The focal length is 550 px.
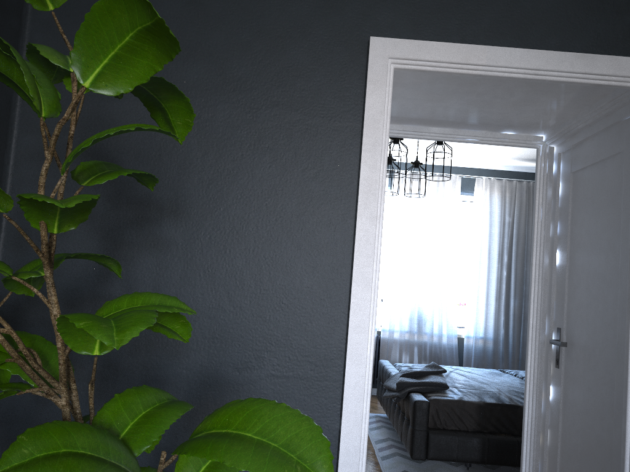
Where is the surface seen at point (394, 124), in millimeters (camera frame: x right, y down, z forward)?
(445, -677, 3069)

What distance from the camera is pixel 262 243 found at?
2101 mm

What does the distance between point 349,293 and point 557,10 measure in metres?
1.40

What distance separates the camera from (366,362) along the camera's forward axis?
6.68 feet

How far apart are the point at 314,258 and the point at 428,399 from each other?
7.45 feet

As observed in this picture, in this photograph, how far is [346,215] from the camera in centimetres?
211

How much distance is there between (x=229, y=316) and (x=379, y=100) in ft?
3.33

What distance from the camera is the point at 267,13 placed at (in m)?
2.17

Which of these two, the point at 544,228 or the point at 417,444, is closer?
the point at 544,228

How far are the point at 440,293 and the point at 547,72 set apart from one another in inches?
183

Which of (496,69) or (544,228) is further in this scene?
(544,228)

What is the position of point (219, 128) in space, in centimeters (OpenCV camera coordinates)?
(-37, -46, 213)

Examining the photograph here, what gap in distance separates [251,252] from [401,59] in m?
0.95

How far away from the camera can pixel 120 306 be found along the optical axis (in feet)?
3.48

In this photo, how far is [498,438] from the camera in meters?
3.76

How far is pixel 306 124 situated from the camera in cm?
214

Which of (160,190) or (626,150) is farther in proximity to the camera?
(626,150)

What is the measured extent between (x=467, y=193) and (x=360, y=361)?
537cm

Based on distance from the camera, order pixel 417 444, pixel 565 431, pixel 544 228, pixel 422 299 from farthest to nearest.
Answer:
pixel 422 299 > pixel 417 444 > pixel 544 228 > pixel 565 431

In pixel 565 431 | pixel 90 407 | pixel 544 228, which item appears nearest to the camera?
pixel 90 407

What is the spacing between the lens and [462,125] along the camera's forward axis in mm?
2994

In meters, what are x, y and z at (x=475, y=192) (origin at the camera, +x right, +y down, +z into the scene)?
(1.98, -0.65, 6.74)

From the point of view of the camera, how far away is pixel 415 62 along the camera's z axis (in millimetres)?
2135
